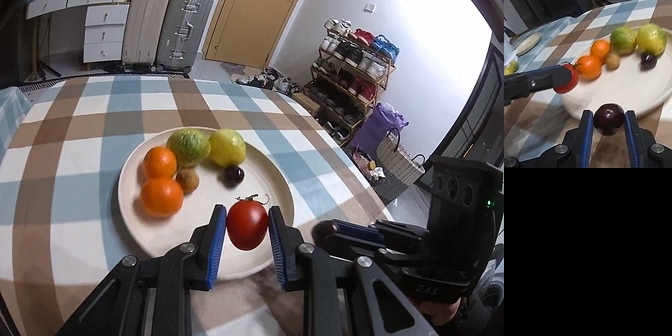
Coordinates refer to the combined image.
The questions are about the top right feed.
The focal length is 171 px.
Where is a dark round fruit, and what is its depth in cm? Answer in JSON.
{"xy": [609, 119], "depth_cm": 11.0}
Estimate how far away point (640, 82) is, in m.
0.232
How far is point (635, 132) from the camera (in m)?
0.092
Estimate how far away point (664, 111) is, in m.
0.187
